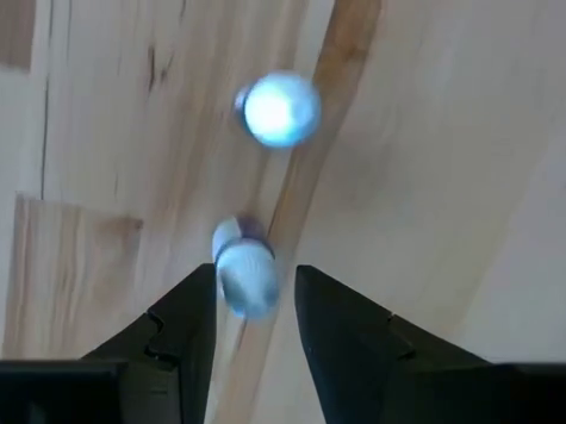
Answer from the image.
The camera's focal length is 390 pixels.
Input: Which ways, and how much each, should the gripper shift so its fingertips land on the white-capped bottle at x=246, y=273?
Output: Left by 0.2 in / up by 0.1 in / forward by 0.0 in.
